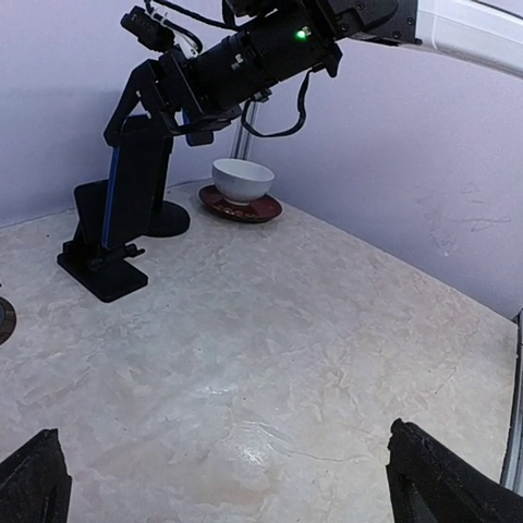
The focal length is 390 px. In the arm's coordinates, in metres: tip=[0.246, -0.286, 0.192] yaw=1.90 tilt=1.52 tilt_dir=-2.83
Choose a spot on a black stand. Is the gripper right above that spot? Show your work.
Black stand: pixel (101, 269)
Going straight down, the gripper lands: below the image
Error right in the image ≈ -0.123 m
Error up in the image ≈ 0.346 m
Image right, in the arm's axes = (cos(yaw), sin(yaw)) = (cos(1.90), sin(1.90)) = (-0.323, 0.946)
Image up, in the arm's axes = (-sin(yaw), cos(yaw)) = (-0.946, -0.323)
Move = error right × image right + error up × image up = -0.123 × (-0.323, 0.946) + 0.346 × (-0.946, -0.323) = (-0.288, -0.228) m
New position = tip + move = (0.246, -0.286) + (-0.288, -0.228) = (-0.042, -0.514) m
Distance to move = √((-0.288)² + (-0.228)²) = 0.367 m
Lined up (within 0.02 m)? 0.367 ≥ 0.02, so no
